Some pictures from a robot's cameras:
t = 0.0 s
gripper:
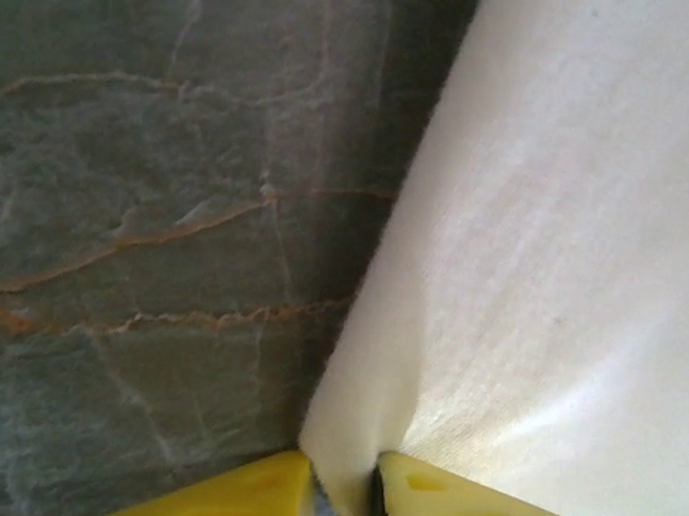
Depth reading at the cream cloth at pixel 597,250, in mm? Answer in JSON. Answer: {"result_mm": 85}
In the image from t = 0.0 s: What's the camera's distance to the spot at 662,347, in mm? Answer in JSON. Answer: {"result_mm": 100}
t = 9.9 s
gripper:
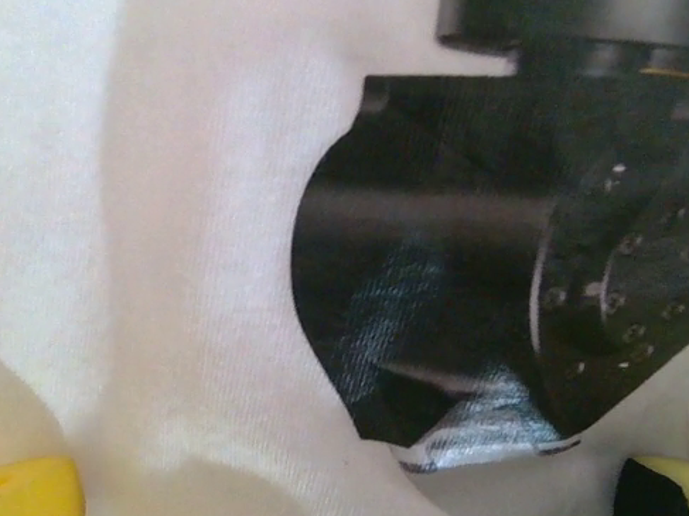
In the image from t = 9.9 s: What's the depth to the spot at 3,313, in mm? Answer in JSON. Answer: {"result_mm": 87}
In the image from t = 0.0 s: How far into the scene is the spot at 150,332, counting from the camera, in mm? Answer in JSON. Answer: {"result_mm": 71}
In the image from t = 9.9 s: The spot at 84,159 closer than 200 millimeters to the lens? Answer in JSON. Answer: {"result": true}
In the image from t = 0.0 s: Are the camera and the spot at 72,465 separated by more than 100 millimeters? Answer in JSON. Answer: {"result": false}
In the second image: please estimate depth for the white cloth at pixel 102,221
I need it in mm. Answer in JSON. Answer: {"result_mm": 87}
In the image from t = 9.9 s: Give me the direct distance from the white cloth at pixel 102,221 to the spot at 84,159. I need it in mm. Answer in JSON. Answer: {"result_mm": 10}
